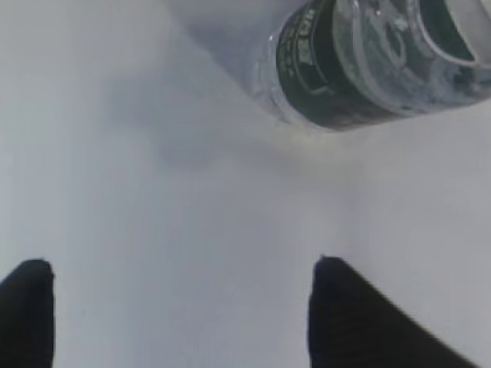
The forward distance from the fingertips along the approach axis to the bottle at pixel (x=395, y=25) is 81 mm.
Horizontally, the bottle at pixel (x=395, y=25) is offset from the gripper to the right.
Viewed through the wrist-mounted camera, the bottle at pixel (x=395, y=25) is displaced vertically from the gripper's boresight by 40 mm up.
